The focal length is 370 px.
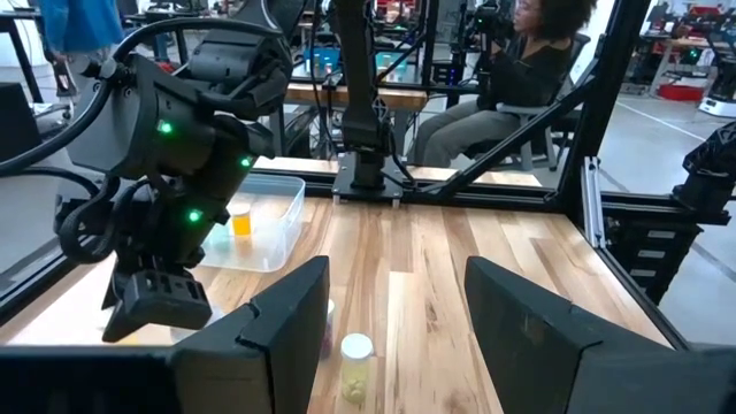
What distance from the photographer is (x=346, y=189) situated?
69.5cm

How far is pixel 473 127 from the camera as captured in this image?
1.653 m

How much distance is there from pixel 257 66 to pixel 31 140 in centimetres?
347.5

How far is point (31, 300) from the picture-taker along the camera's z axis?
16.95 inches

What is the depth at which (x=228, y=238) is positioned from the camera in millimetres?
506

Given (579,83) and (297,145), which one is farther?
(297,145)

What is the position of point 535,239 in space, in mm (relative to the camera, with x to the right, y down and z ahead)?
(272, 50, 612)

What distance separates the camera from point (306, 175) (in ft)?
2.461

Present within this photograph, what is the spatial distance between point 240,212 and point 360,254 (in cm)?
23.3

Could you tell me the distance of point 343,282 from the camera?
1.624 ft

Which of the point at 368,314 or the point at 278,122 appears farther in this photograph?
the point at 278,122

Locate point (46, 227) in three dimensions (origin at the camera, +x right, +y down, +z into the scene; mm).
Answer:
(-1802, 97, 2048)

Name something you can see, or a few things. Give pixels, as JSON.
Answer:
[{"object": "seated person", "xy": [529, 69]}]

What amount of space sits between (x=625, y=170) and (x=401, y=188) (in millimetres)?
3072

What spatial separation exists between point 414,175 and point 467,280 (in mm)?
670

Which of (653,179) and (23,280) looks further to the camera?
(653,179)

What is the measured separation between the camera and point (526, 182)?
778 mm

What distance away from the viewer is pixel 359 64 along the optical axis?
51.4 cm
